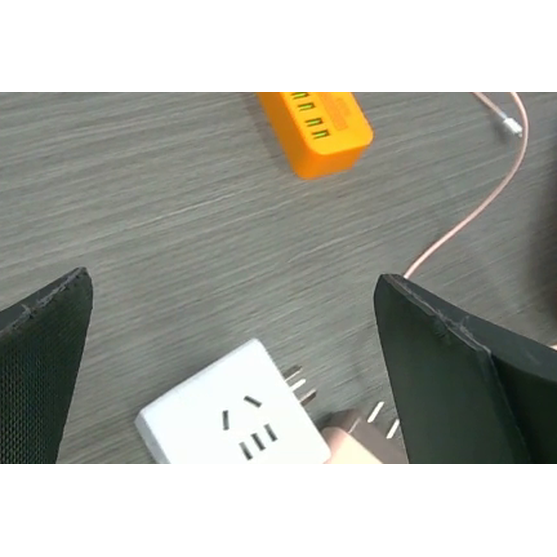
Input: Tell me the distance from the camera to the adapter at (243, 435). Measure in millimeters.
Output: 204 millimeters
